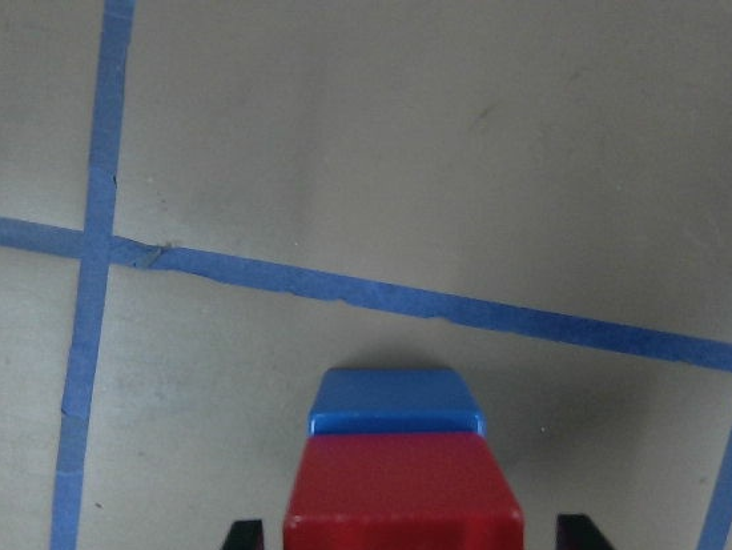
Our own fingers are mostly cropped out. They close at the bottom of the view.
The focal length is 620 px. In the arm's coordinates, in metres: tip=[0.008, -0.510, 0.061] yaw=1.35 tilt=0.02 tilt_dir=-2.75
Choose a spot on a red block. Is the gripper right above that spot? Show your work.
Red block: pixel (402, 532)
Going straight down, the gripper lands at: (407, 542)
Gap right in the picture ≈ -0.002 m
Gap up in the picture ≈ 0.016 m
Picture right, in the arm's axes = (cos(yaw), sin(yaw)) = (cos(1.35), sin(1.35)) = (0.219, 0.976)
Picture up, in the arm's axes = (-sin(yaw), cos(yaw)) = (-0.976, 0.219)
Move = gap right × picture right + gap up × picture up = -0.002 × (0.219, 0.976) + 0.016 × (-0.976, 0.219) = (-0.016, 0.002) m
Goal = tip + move = (0.008, -0.510) + (-0.016, 0.002) = (-0.008, -0.508) m
Distance to move = √((-0.016)² + 0.002²) = 0.016 m
Lined up (within 0.02 m)? 0.016 < 0.02, so yes
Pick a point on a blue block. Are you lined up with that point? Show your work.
Blue block: pixel (397, 402)
Going straight down, the gripper lands at: (407, 542)
Gap right in the picture ≈ -0.001 m
Gap up in the picture ≈ 0.031 m
Picture right, in the arm's axes = (cos(yaw), sin(yaw)) = (cos(1.35), sin(1.35)) = (0.219, 0.976)
Picture up, in the arm's axes = (-sin(yaw), cos(yaw)) = (-0.976, 0.219)
Move = gap right × picture right + gap up × picture up = -0.001 × (0.219, 0.976) + 0.031 × (-0.976, 0.219) = (-0.030, 0.006) m
Goal = tip + move = (0.008, -0.510) + (-0.030, 0.006) = (-0.022, -0.504) m
Distance to move = √((-0.030)² + 0.006²) = 0.031 m
Lined up (within 0.02 m)? 0.031 ≥ 0.02, so no
